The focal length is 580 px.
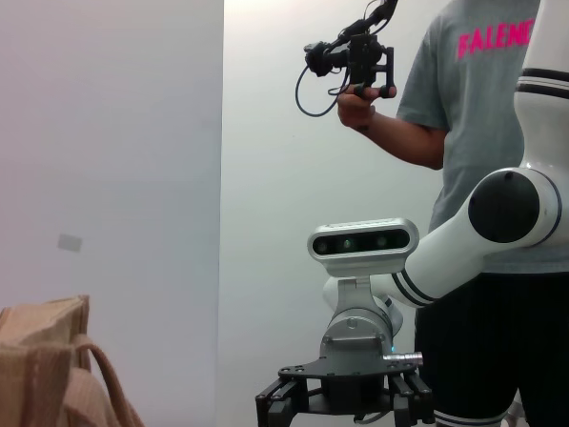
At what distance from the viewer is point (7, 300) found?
2.623 feet

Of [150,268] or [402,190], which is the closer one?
[150,268]

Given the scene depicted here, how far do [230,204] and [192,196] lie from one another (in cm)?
150.3

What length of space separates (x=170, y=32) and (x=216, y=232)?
302 mm

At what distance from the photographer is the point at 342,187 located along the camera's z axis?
2.429 metres

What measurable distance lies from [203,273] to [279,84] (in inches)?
72.99

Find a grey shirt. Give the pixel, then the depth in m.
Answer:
(476, 129), 0.933 m

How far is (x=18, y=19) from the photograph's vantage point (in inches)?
32.59

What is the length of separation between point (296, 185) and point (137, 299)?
1.617m

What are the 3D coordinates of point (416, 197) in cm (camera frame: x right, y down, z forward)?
(51.2, -6.1, 227.0)

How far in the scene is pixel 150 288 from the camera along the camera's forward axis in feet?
2.754

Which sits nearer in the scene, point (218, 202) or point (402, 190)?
point (218, 202)

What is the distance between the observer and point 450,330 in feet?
3.201

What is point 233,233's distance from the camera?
2.352 meters

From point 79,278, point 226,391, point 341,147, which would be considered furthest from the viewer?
point 341,147

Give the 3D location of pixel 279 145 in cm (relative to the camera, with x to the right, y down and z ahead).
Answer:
(-2.0, -28.7, 244.1)

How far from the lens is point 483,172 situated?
36.38 inches

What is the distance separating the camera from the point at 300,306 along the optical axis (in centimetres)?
221.0
